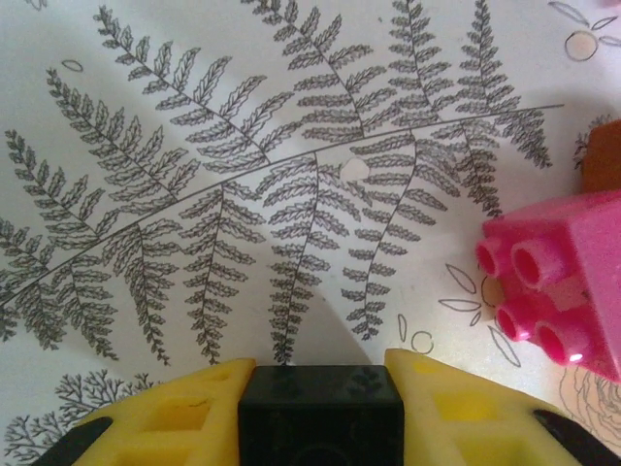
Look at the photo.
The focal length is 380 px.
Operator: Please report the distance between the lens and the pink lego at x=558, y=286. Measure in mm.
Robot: 72 millimeters
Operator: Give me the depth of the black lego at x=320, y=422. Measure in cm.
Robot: 7.3 centimeters
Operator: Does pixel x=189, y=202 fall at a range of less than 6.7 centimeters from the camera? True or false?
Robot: False
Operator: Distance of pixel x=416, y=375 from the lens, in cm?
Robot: 7.7 centimeters
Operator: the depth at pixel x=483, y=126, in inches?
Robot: 3.8 inches
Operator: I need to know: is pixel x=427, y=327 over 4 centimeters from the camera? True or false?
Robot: True
